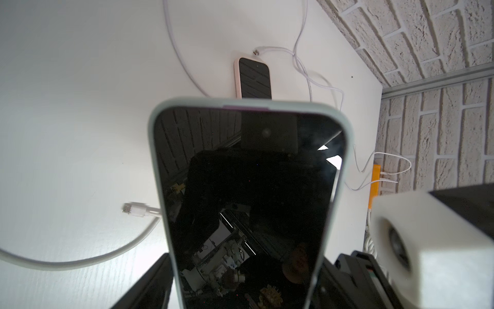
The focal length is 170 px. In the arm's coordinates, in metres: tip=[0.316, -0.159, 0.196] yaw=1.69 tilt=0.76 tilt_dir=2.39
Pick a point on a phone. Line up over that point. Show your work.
Phone: at (253, 82)
Going straight down, the gripper lands at: (166, 197)
Offset right in the image ≈ 0.138 m
Offset up in the image ≈ 0.176 m
Image right, in the arm's axes = (cos(yaw), sin(yaw)) = (cos(1.69), sin(1.69)) = (-0.119, 0.993)
Image up, in the arm's axes = (-sin(yaw), cos(yaw)) = (-0.993, -0.119)
Move = offset right * image right + offset up * image up = 0.138 * (-0.119, 0.993) + 0.176 * (-0.993, -0.119) = (-0.191, 0.116) m
New position = tip + move = (0.316, -0.159) + (-0.191, 0.116) = (0.125, -0.043) m
Length of the move = sqrt((-0.191)^2 + 0.116^2) = 0.223 m
Lined up before moving (within 0.02 m)? 0.223 >= 0.02, so no
